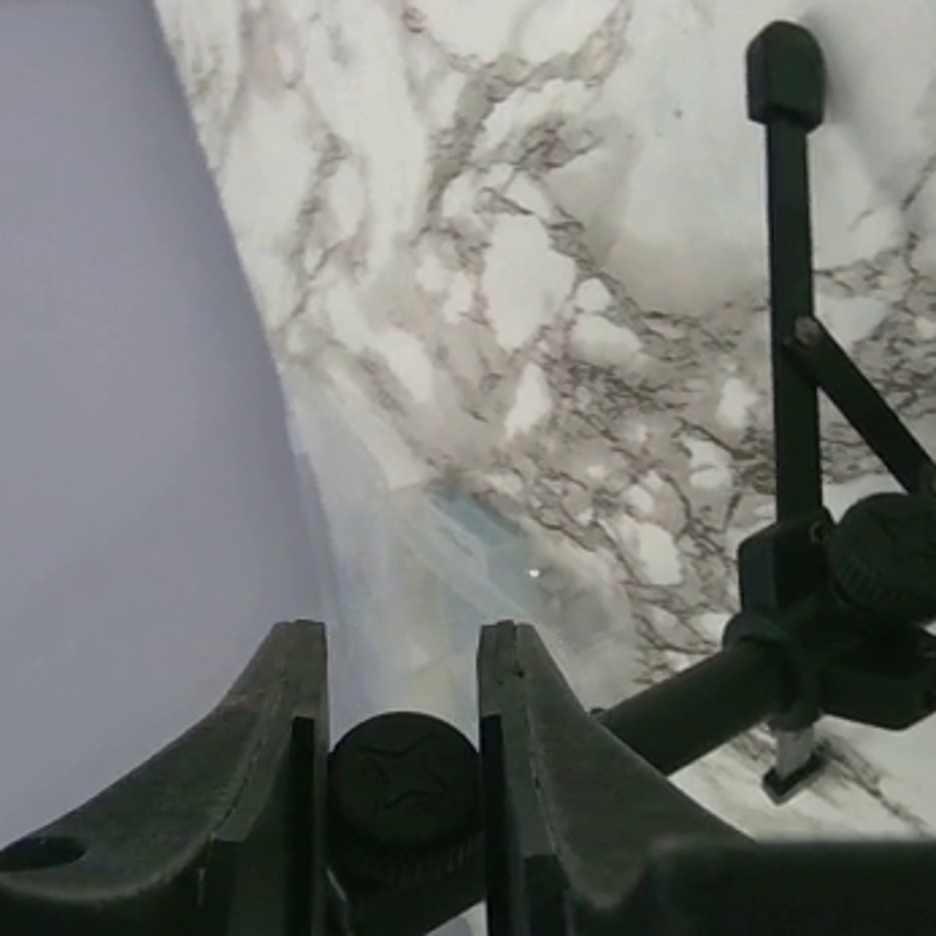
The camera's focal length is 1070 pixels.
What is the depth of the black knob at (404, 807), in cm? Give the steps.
Real size ≈ 2.1 cm
Edge pixels: (404, 712), (404, 883)
Size in pixels = 883 − 712 = 171 px
Depth = focal length × real size / size in pixels = 1070 × 2.1 / 171 = 13.1 cm
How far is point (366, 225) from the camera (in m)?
0.431
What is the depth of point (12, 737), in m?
0.563
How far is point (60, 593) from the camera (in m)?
0.577
